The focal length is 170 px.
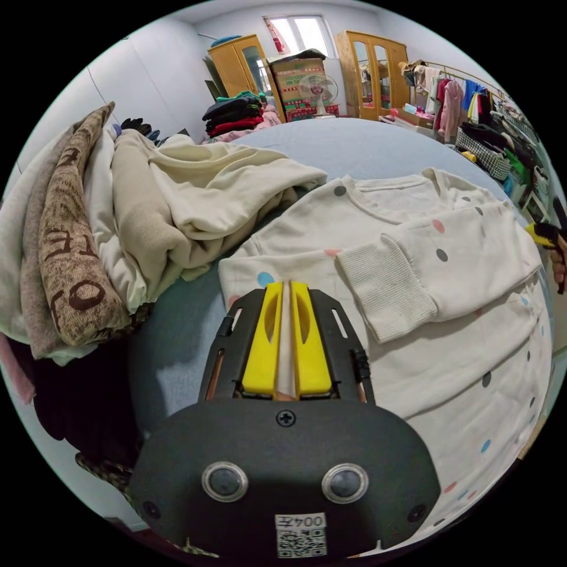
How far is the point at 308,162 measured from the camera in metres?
0.310

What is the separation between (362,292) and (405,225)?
0.383 ft

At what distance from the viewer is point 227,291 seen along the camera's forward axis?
190 millimetres

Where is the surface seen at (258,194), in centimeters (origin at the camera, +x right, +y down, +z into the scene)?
(-3.7, -13.0, 20.6)

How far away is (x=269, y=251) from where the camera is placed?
0.205 meters

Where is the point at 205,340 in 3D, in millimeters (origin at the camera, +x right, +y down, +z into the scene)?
(-101, 65, 193)

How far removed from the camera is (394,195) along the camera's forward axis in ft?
0.722

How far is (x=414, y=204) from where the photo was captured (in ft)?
0.662

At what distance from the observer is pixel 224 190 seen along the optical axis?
0.756ft

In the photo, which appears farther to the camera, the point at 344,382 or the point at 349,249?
the point at 349,249

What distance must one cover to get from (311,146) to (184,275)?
448 mm

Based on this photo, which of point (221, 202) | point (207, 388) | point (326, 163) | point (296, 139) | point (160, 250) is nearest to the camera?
point (207, 388)

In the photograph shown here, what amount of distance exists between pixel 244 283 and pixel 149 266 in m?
0.106

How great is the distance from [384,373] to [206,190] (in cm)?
33.5

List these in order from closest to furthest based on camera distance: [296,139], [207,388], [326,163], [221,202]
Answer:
[207,388], [221,202], [326,163], [296,139]

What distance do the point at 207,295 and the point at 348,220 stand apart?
0.730 feet

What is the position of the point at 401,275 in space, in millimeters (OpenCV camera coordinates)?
(118, -14, 145)

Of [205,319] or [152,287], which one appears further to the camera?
[205,319]

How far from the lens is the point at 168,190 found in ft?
0.546

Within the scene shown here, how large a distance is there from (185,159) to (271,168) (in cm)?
16.1

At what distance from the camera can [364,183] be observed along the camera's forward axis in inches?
9.62

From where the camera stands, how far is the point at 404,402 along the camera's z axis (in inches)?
3.85

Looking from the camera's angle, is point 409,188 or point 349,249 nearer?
point 349,249
